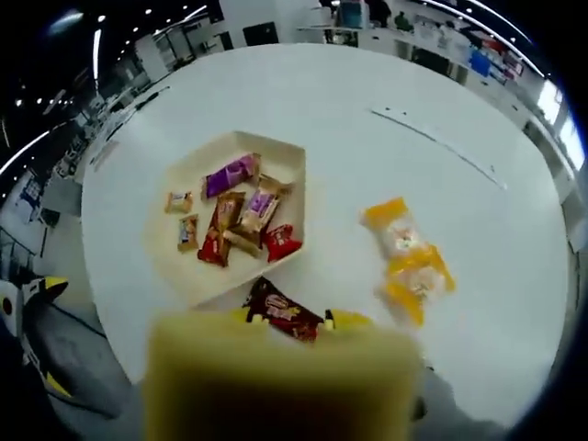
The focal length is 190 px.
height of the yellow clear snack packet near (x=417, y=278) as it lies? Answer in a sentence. I'd say 2 cm.
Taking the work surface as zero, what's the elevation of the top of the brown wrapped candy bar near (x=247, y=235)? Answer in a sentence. It reaches 3 cm.
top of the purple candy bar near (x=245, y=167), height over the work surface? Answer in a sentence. It reaches 3 cm.
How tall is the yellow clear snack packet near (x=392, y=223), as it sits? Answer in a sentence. It stands 2 cm high.
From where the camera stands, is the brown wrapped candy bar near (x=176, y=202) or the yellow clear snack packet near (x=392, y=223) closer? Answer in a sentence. The yellow clear snack packet is nearer.
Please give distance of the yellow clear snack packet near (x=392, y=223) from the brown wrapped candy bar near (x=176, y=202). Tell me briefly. Around 25 cm.
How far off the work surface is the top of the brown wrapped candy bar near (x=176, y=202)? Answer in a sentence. Its top is 2 cm up.
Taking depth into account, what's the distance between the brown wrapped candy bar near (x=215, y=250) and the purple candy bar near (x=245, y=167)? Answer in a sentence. It comes to 10 cm.
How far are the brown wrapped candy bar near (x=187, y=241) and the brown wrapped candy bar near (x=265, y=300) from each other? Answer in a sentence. I'd say 11 cm.
